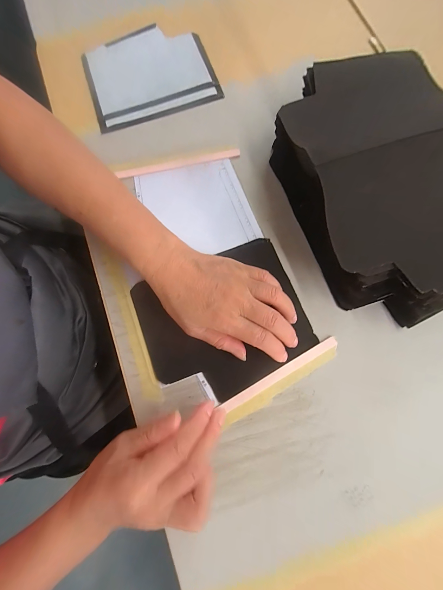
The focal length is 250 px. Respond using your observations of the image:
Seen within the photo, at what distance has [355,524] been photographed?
0.234m

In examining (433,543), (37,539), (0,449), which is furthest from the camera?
(433,543)

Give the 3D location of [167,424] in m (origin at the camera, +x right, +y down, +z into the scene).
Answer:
(-0.047, 0.112, 0.217)

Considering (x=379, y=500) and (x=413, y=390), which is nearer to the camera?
(x=379, y=500)

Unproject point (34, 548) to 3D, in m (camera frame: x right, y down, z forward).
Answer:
(-0.163, 0.221, 0.218)

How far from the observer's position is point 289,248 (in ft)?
0.965

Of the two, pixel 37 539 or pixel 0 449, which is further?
pixel 0 449

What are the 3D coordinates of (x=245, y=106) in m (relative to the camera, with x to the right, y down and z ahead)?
(0.033, -0.258, 0.343)

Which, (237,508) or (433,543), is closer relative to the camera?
(237,508)

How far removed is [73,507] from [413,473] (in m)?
0.320

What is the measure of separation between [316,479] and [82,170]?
36.8cm

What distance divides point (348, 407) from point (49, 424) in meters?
0.328

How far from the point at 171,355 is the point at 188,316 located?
25.8cm

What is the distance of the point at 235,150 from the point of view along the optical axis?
1.048 feet

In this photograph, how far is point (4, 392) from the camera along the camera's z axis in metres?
0.204

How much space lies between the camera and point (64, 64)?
40.8 cm

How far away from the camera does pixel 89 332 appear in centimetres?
34.5

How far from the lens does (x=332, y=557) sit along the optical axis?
323 millimetres

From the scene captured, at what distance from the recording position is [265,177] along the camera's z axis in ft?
1.043

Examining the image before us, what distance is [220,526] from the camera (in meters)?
0.231

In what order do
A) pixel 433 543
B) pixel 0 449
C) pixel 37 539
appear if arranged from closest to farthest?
pixel 37 539 < pixel 0 449 < pixel 433 543

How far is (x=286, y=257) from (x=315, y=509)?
0.829 feet

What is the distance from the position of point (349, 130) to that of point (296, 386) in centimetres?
28.7
